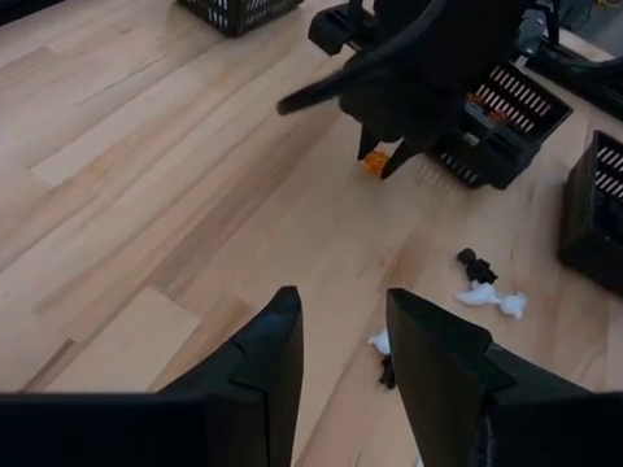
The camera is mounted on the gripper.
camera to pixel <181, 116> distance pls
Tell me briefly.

Measured from the camera, pixel <181, 116> is 35.7 cm away.

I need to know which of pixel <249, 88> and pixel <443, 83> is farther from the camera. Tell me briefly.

Of pixel <249, 88> and pixel <443, 83>, the more remote from the camera is pixel <249, 88>.

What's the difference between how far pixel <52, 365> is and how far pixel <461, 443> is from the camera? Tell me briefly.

The distance from the camera to pixel <52, 365> exceeds that to pixel <461, 443> by 16.4 cm.

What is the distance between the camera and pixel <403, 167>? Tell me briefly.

Along the camera's viewing axis, pixel <403, 167> is 39.5 cm out.

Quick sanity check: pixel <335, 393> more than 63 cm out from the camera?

no

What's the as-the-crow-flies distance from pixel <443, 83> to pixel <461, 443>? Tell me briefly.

Measured point to point, pixel <443, 83> and pixel <461, 443> are 20.9 cm apart.

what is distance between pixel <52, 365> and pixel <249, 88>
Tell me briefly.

The real-world distance between pixel <52, 365> and pixel <249, 88> is approximately 28.2 cm.

